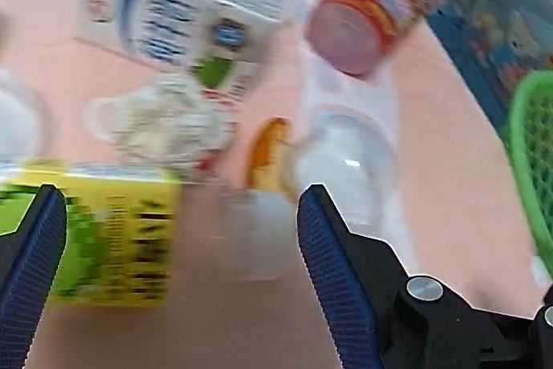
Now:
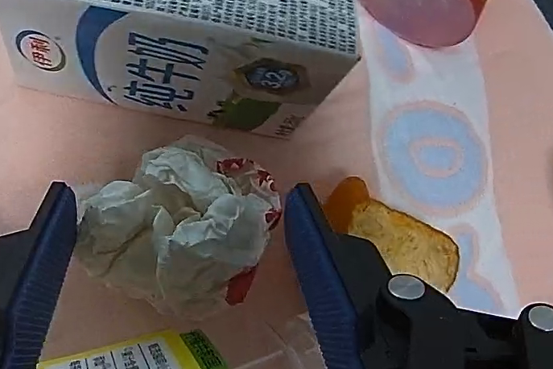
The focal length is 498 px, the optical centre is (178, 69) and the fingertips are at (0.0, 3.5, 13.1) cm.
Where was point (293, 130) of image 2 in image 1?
[243, 90]
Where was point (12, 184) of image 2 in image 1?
[58, 88]
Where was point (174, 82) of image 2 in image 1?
[172, 38]
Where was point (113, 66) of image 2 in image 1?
[139, 22]
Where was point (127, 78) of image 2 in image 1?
[145, 33]
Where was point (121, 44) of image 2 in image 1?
[147, 4]
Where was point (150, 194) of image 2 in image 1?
[159, 97]
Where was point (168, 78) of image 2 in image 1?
[169, 34]
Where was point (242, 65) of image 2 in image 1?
[212, 23]
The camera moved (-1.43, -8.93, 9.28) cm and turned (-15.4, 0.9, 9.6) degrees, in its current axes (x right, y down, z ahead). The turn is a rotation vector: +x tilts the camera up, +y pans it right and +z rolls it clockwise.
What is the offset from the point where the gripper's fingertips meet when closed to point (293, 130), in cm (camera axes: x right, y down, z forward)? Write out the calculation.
Same point in image 1: (243, 90)
Lens distortion: small
With the camera's turn undone = (243, 90) rotated by (15.4, -0.9, -9.6) degrees = (228, -56)
Parallax in y = -56 - 130 = -186 px
Pixels from centre = -56 - 69 = -125 px
Depth = (focal length × move down - pixels from centre × move ahead) / parallax = (498 × (-8.93) - (-125) × 9.28) / (-186) = (-4447.14 - (-1160)) / (-186) = -3287.14 / (-186) = 17.7 cm
Right of the camera = (x - centre x) × depth / focal length = (293 - 178) × 17.7 / 498 = 4.1 cm
Down from the camera = (y - centre y) × depth / focal length = (130 - 69) × 17.7 / 498 = 2.2 cm
Offset = (right, down, depth) - fingertips = (4.1, 2.2, 17.7) - (0.0, 3.5, 13.1) = (4.1, -1.3, 4.6) cm
Between the fingers? no
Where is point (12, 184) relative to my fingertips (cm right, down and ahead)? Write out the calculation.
Same point in image 1: (58, 88)
Lens distortion: large, but it has little effect on this depth
With the camera's turn undone = (58, 88) rotated by (15.4, -0.9, -9.6) degrees = (41, -26)
Parallax in y = -26 - 184 = -210 px
Pixels from centre = -26 - 69 = -95 px
Depth = (focal length × move down - pixels from centre × move ahead) / parallax = (498 × (-8.93) - (-95) × 9.28) / (-210) = (-4447.14 - (-881.6)) / (-210) = -3565.54 / (-210) = 17.0 cm
Right of the camera ≈ -6.0 cm
Down from the camera ≈ 4.1 cm
Offset = (right, down, depth) - fingertips = (-6.0, 4.1, 17.0) - (0.0, 3.5, 13.1) = (-6.0, 0.6, 3.9) cm
Between the fingers? no
